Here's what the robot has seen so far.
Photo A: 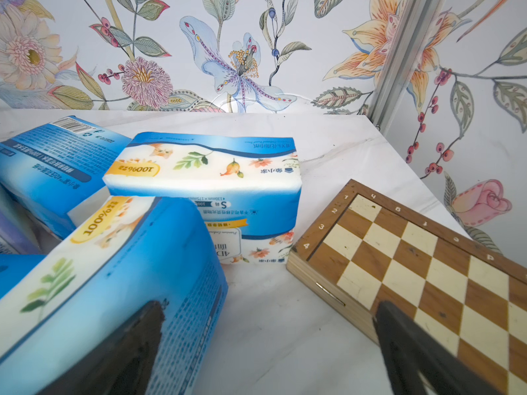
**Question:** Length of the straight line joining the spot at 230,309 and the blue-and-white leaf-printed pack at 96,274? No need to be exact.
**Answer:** 5 inches

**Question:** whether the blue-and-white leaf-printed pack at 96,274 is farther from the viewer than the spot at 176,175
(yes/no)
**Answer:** no

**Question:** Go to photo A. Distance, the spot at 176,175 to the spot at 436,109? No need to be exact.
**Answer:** Best guess: 16 inches.

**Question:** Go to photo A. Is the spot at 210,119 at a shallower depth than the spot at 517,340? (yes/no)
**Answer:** no

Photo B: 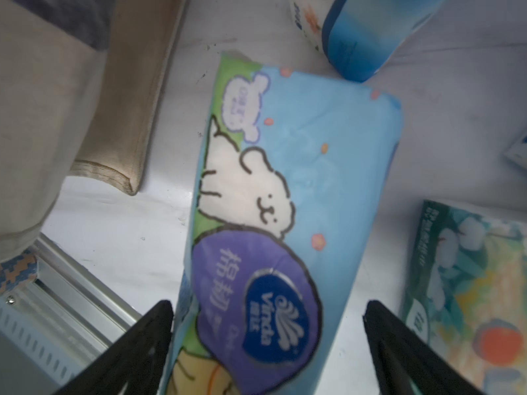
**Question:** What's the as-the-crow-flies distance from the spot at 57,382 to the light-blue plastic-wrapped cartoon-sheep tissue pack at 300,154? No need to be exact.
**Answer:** roughly 14 inches

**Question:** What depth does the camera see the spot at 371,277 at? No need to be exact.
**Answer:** I'd estimate 6 inches.

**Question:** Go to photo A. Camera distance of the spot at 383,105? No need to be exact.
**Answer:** I'd estimate 17 inches.

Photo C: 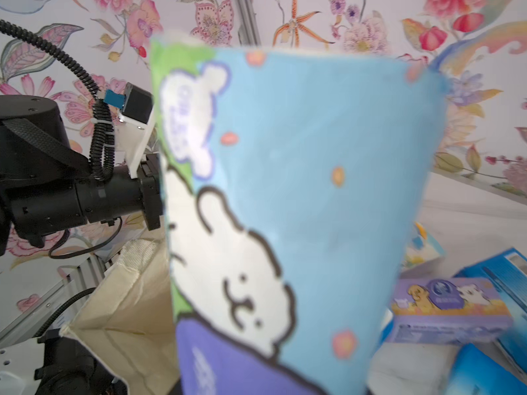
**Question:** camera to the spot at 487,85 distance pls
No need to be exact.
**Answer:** 16 inches from the camera.

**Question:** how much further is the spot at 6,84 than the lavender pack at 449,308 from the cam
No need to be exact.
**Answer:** Just about 5 inches.

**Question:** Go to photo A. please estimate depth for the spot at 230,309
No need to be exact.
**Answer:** 7 inches.

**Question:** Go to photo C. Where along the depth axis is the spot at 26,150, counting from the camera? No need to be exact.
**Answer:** I'd say 7 inches.

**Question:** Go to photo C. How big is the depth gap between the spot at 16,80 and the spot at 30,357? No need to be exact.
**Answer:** Approximately 4 inches.

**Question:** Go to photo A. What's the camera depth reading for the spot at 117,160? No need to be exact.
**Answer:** Approximately 6 inches.

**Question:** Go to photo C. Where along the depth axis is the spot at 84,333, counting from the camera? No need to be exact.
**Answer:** Maybe 9 inches.

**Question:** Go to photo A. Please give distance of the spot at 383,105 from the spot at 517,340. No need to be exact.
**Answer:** Looks like 15 inches.

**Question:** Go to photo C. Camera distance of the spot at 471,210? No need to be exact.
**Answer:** 18 inches from the camera.

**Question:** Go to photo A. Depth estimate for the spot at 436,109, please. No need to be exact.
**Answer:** Estimated at 14 inches.

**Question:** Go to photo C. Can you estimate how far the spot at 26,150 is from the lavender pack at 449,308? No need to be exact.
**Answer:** It's about 19 inches.

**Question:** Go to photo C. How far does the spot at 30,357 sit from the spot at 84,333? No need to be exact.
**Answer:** They're about 7 inches apart.

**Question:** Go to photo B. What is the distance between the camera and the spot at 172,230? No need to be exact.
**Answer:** Looks like 8 inches.

